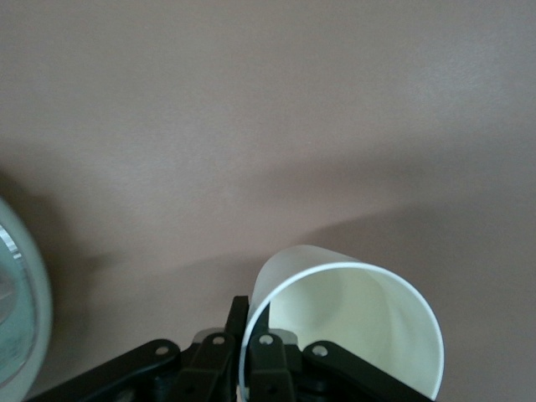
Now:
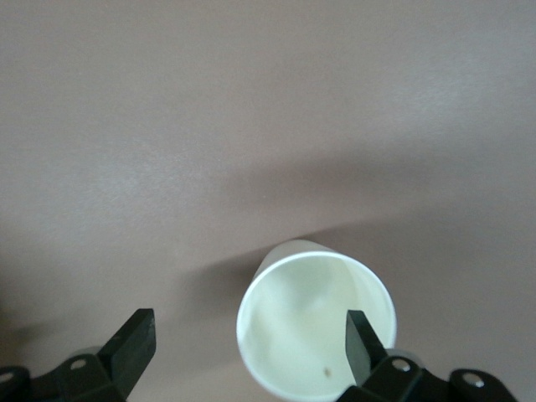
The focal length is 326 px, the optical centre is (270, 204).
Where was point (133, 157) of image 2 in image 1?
[192, 105]
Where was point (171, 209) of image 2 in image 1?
[225, 153]
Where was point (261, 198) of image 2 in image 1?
[307, 145]
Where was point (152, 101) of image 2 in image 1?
[211, 54]
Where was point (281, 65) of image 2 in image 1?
[329, 22]
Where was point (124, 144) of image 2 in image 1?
[185, 93]
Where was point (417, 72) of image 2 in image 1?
[456, 29]
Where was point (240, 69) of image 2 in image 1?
[292, 25]
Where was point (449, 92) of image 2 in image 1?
[485, 49]
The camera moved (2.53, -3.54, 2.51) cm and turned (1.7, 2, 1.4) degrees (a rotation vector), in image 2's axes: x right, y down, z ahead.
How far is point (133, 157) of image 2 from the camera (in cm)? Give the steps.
In image 1: (192, 105)
Lens distortion: small
With the camera's turn undone = (192, 105) rotated by (-1.7, -2, -1.4) degrees = (178, 117)
Disparity in x = 178 − 133 = 45 px
Pixels from centre = 178 − 270 = -92 px
Depth = (focal length × move right − pixels from centre × move ahead) ÷ disparity = (326 × 2.53 − (-92) × 2.51) ÷ 45 = (824.78 − (-230.92)) ÷ 45 = 1055.7 ÷ 45 = 23.5 cm
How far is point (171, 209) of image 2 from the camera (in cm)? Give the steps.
In image 1: (225, 153)
Lens distortion: small
With the camera's turn undone = (225, 153) rotated by (-1.7, -2, -1.4) degrees = (212, 164)
Disparity in y = 164 − 209 = -45 px
Pixels from centre = 164 − 204 = -40 px
Depth = (focal length × move down − pixels from centre × move ahead) ÷ disparity = (326 × (-3.54) − (-40) × 2.51) ÷ (-45) = (-1154.04 − (-100.4)) ÷ (-45) = -1053.64 ÷ (-45) = 23.4 cm
